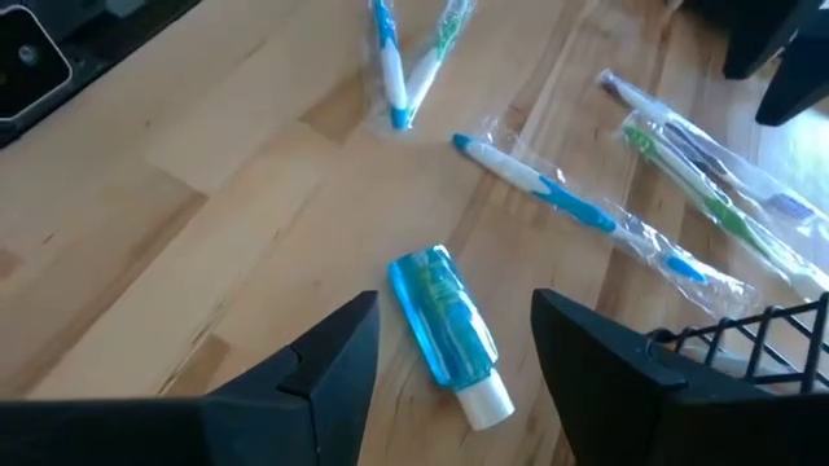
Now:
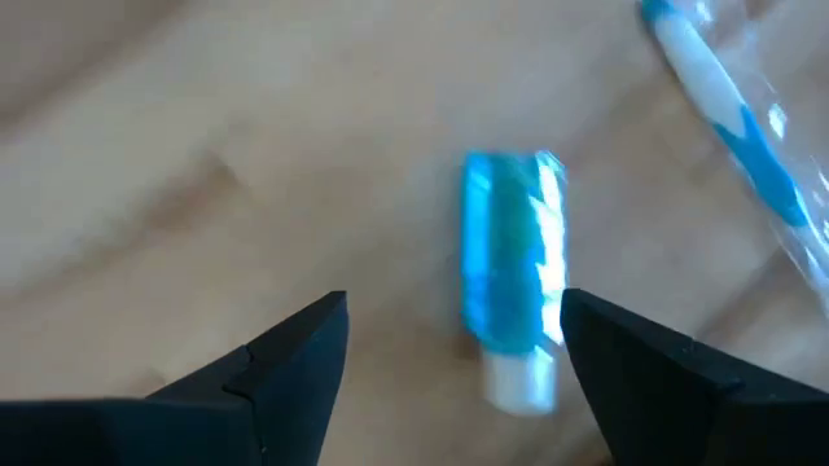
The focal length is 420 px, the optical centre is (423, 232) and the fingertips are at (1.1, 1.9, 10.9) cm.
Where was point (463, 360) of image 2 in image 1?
[445, 409]
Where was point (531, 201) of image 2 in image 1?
[439, 273]
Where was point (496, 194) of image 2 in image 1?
[416, 277]
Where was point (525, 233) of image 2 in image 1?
[444, 293]
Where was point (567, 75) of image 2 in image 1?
[429, 196]
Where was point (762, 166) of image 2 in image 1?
[573, 204]
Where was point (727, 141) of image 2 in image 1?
[544, 198]
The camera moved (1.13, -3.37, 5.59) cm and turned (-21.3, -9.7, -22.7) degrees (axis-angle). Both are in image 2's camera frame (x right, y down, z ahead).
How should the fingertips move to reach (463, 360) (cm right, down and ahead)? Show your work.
In image 1: (445, 409)
Lens distortion: small
Corrected for the turn = (445, 409) rotated by (21.3, 9.7, 22.7) degrees = (475, 256)
Disparity in y = 256 − 360 = -104 px
Pixels from centre = 256 − 232 = 24 px
Depth = (focal length × move down − pixels from centre × move ahead) ÷ disparity = (420 × (-3.37) − 24 × 5.59) ÷ (-104) = (-1415.4 − 134.16) ÷ (-104) = -1549.56 ÷ (-104) = 14.9 cm
Right of the camera = (x − centre x) × depth ÷ focal length = (463 − 423) × 14.9 ÷ 420 = 1.4 cm
Down from the camera = (y − centre y) × depth ÷ focal length = (360 − 232) × 14.9 ÷ 420 = 4.5 cm
Offset = (right, down, depth) − fingertips = (1.4, 4.5, 14.9) − (1.1, 1.9, 10.9) = (0.3, 2.6, 4.0) cm
Is that point where the fingertips would close? no
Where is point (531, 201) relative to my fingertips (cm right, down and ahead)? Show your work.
In image 1: (439, 273)
Lens distortion: small
Corrected for the turn = (439, 273) rotated by (21.3, 9.7, 22.7) degrees = (526, 135)
Disparity in y = 135 − 201 = -66 px
Pixels from centre = 135 − 232 = -97 px
Depth = (focal length × move down − pixels from centre × move ahead) ÷ disparity = (420 × (-3.37) − (-97) × 5.59) ÷ (-66) = (-1415.4 − (-542.23)) ÷ (-66) = -873.17 ÷ (-66) = 13.2 cm
Right of the camera = (x − centre x) × depth ÷ focal length = (531 − 423) × 13.2 ÷ 420 = 3.4 cm
Down from the camera = (y − centre y) × depth ÷ focal length = (201 − 232) × 13.2 ÷ 420 = -1.0 cm
Offset = (right, down, depth) − fingertips = (3.4, -1.0, 13.2) − (1.1, 1.9, 10.9) = (2.3, -2.9, 2.3) cm
Is that point where the fingertips would close? no
